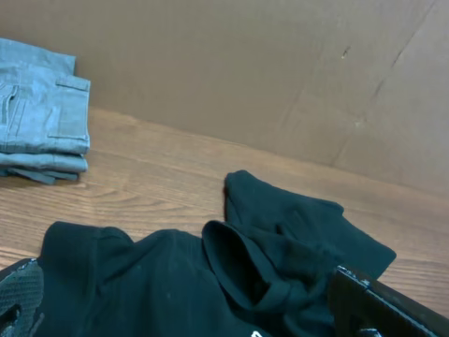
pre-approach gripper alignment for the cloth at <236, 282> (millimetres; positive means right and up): 43, -136
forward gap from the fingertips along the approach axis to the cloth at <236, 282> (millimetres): 127
